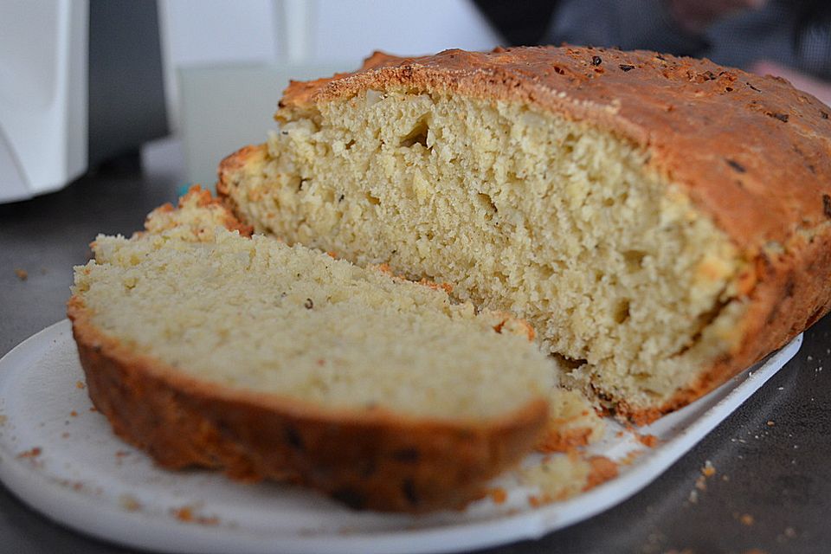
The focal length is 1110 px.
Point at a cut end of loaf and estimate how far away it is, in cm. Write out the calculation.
Location: (512, 229)
Edges: (274, 134), (737, 325)
Size in pixels = √((737 − 274)² + (325 − 134)²) = 501 px
Real size ≈ 11.5 cm
Distance = focal length × real size ÷ size in pixels = 1110 × 11.5 ÷ 501 = 25.5 cm
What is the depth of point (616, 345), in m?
0.24
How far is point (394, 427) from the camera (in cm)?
19.0
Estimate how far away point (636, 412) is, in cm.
24.3
